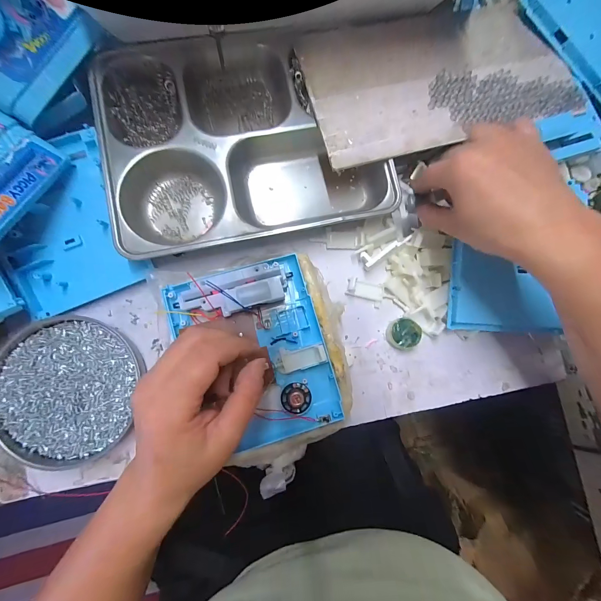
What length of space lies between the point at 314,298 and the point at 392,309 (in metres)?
0.099

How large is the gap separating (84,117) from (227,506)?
432mm

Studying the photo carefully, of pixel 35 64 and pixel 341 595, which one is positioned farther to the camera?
pixel 35 64

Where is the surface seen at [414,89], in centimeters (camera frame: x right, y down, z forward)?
(12.0, -22.2, 31.4)

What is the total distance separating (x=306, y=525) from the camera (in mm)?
372

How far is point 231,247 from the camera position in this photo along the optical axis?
1.067 ft

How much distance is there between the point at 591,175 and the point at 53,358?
0.628 metres

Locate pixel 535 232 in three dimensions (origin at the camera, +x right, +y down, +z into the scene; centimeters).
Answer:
(15.7, -4.5, 19.8)

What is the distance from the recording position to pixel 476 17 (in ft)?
1.115

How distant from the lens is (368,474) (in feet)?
1.280

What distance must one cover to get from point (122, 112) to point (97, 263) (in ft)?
0.520

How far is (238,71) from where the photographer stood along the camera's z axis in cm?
34.2

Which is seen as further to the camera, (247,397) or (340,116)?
(340,116)

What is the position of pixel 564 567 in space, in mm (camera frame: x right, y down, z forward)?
(346, 349, 390)

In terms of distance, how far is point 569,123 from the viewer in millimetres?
321

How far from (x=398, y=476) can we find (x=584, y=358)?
24.9cm

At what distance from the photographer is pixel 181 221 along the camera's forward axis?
12.58 inches

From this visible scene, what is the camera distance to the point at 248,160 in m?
0.316

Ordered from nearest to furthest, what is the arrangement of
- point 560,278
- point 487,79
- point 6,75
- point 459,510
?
point 560,278 → point 6,75 → point 487,79 → point 459,510

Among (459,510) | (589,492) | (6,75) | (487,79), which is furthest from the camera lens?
(459,510)

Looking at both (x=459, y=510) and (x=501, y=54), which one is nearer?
(x=501, y=54)

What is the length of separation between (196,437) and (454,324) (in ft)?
0.882

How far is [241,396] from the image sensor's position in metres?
0.204
